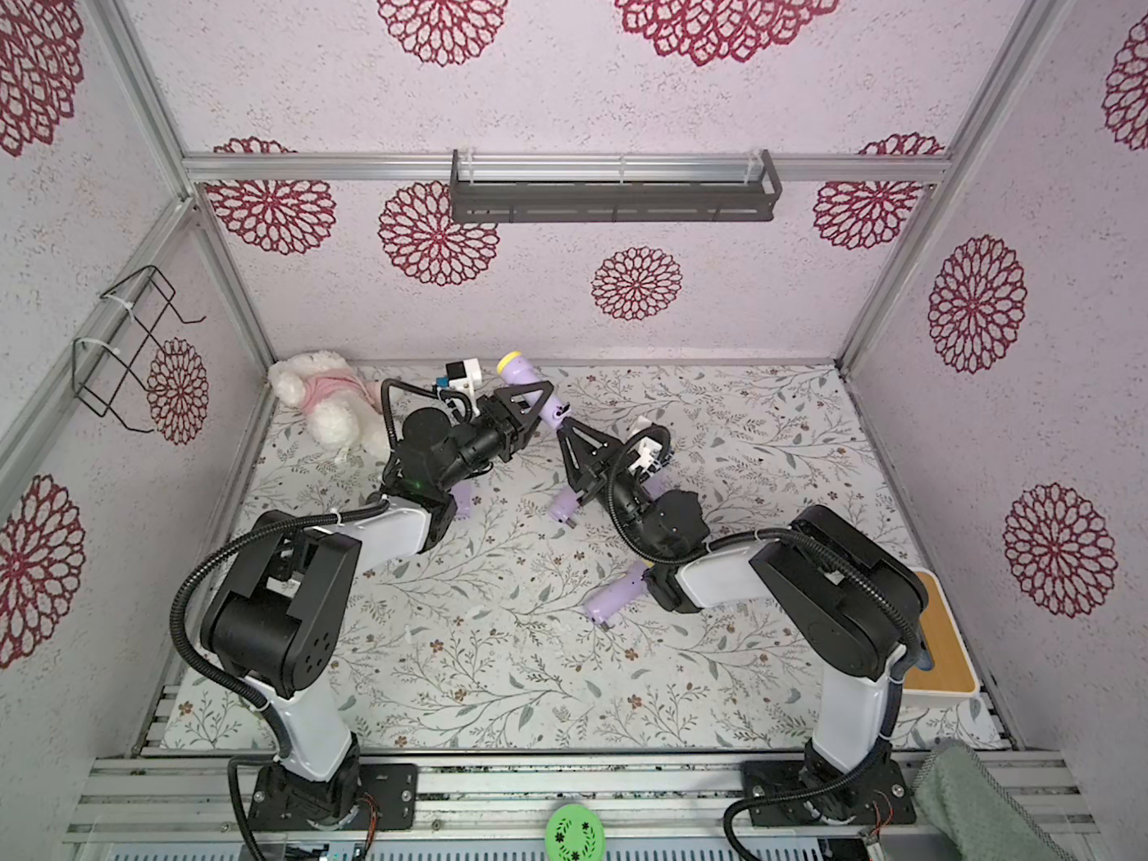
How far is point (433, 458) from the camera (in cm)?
70.0
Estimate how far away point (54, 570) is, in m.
0.72
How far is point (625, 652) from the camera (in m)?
0.87
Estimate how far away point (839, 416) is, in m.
1.15
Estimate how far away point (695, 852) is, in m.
0.72
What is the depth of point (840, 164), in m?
0.95
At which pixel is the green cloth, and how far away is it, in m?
(982, 822), 0.713 m
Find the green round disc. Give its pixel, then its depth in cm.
(574, 831), 69.2 cm
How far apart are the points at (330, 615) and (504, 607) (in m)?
0.45
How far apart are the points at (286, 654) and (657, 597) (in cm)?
44.4
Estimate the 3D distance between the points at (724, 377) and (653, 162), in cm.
46.8
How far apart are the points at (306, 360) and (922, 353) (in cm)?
108.3
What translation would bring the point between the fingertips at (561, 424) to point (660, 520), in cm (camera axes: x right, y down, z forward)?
10.7, 10.9, -12.7
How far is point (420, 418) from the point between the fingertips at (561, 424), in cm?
20.3
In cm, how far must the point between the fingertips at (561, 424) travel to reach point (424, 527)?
23.9
